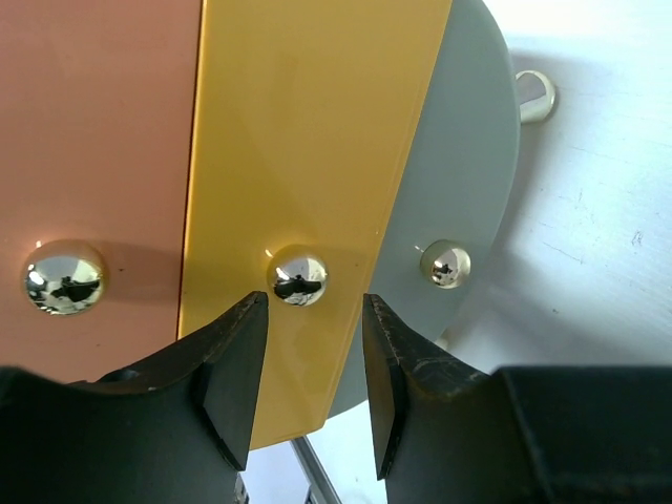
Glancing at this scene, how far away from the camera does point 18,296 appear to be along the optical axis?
12.2 centimetres

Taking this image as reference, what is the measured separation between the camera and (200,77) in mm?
115

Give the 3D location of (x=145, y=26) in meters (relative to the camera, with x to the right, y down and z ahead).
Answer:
(-0.047, -0.059, 0.106)

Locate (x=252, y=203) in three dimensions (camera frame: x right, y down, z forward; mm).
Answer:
(-25, -18, 139)

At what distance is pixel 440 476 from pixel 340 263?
11.5 centimetres

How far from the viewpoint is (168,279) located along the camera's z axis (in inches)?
5.50

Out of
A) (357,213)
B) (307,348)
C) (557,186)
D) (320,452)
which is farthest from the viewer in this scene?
(320,452)

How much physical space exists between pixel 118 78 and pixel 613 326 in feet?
0.704

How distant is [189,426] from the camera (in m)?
0.070

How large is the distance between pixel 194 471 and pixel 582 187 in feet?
0.660

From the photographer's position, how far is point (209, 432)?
81mm

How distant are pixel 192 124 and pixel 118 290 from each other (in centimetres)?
5.9

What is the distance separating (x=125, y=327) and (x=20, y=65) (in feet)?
0.270

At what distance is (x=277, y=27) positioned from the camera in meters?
0.117

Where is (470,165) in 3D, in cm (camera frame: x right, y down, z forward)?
(6.1, -3.9, 17.7)

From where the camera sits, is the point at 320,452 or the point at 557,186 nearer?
the point at 557,186

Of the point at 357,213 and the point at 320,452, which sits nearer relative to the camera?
the point at 357,213

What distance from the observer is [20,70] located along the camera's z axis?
10.0cm

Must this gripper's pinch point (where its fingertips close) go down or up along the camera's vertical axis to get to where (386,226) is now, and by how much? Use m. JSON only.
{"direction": "up", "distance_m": 0.029}

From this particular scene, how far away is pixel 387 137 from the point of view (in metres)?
0.149

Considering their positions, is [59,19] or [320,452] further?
[320,452]

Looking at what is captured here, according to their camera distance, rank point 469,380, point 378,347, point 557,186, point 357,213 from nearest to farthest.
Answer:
point 469,380, point 378,347, point 357,213, point 557,186

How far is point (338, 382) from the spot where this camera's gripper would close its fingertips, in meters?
0.073

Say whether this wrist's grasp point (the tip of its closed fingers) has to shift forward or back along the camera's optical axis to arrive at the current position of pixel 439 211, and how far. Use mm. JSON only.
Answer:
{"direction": "forward", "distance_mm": 32}

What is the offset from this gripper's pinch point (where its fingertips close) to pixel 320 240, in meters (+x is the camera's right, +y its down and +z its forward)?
(0.003, -0.022, 0.008)

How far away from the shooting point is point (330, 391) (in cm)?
20.4

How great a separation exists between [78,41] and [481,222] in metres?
0.171
